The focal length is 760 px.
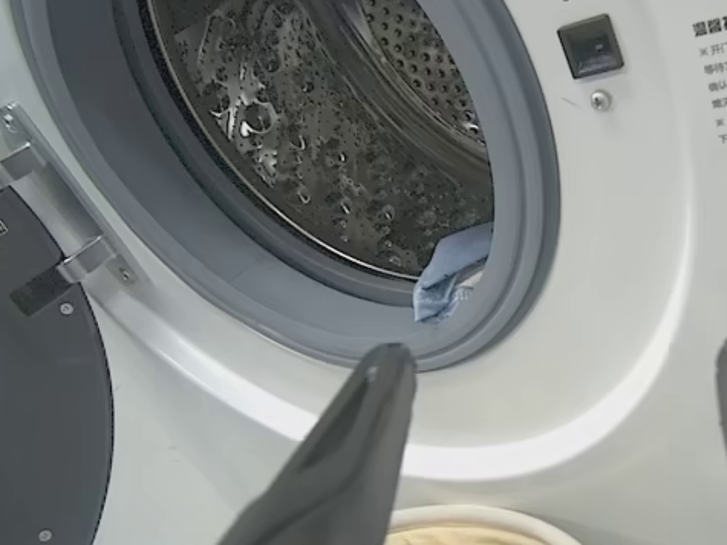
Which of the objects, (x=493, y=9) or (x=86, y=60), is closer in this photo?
(x=493, y=9)

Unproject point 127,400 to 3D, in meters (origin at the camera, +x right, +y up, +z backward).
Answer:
(-0.192, -0.107, -0.708)

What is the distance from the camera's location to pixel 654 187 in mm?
304

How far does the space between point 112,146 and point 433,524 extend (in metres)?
0.324

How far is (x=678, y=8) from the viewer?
239 mm

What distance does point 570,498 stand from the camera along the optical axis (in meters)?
0.445

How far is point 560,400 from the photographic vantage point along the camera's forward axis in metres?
0.423

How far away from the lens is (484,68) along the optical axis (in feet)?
1.038

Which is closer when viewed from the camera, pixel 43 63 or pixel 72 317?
pixel 43 63

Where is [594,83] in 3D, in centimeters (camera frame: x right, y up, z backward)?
(9.2, 7.7, -29.4)

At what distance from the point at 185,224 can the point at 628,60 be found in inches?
13.79

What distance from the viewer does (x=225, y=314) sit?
0.575 metres

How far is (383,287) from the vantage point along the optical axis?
523 mm

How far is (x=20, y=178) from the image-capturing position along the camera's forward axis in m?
0.549

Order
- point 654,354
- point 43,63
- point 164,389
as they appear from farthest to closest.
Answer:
point 164,389 → point 43,63 → point 654,354

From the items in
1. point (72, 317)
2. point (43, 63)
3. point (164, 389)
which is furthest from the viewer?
point (164, 389)

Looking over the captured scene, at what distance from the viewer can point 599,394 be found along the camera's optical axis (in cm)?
40.0

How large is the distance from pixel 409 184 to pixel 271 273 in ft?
0.809

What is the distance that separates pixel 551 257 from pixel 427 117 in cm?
43.7

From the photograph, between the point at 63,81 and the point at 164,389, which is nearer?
the point at 63,81

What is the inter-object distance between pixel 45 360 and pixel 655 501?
402 mm

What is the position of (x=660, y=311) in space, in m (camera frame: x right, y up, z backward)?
(0.138, -0.019, -0.338)

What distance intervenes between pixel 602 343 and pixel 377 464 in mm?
318
